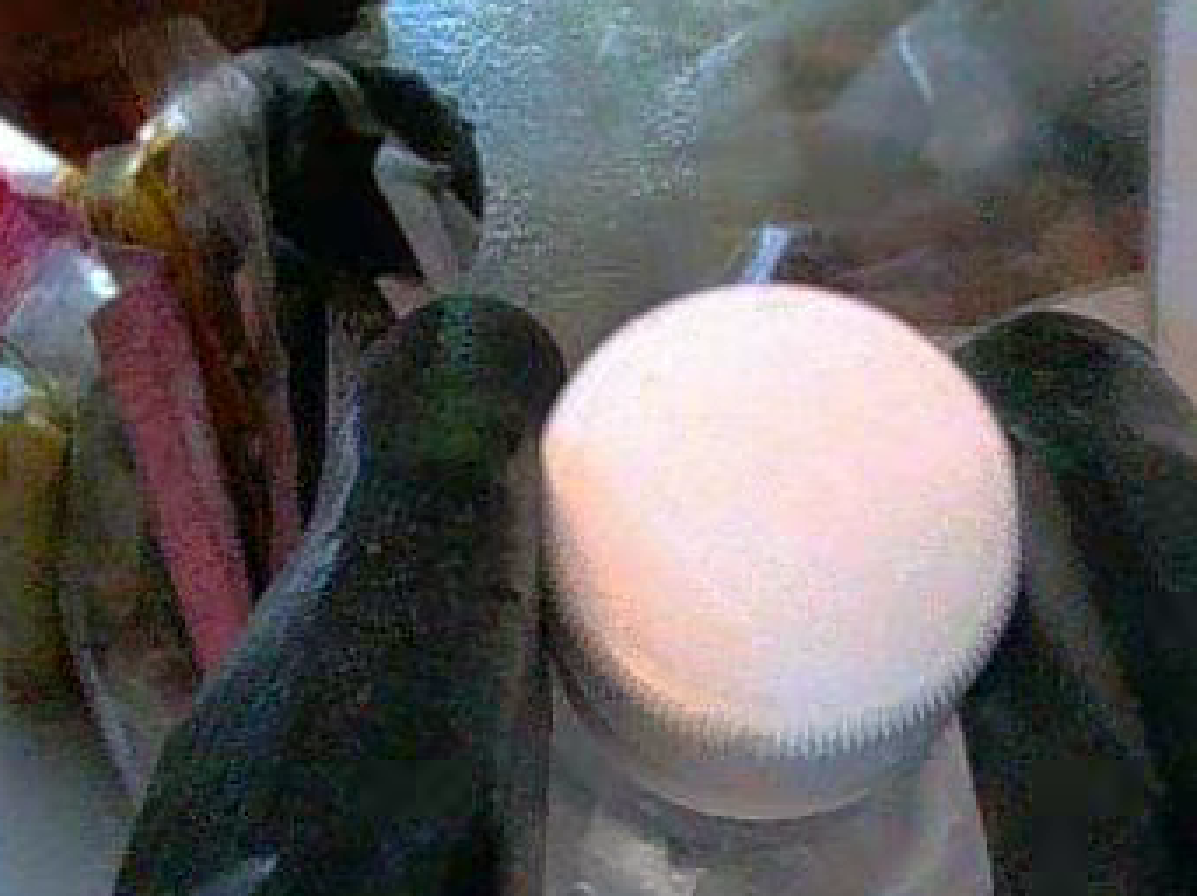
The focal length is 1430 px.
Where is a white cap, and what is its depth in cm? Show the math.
Location: (785, 523)
Endpoints: (780, 288), (780, 817)
Size in the image = 817 - 288 = 529 px
Actual size ≈ 3.1 cm
Distance = focal length · actual size / size in the image = 1430 · 3.1 / 529 = 8.4 cm
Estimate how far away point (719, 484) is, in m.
0.081
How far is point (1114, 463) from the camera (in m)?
0.080
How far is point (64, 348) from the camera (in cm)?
36.6
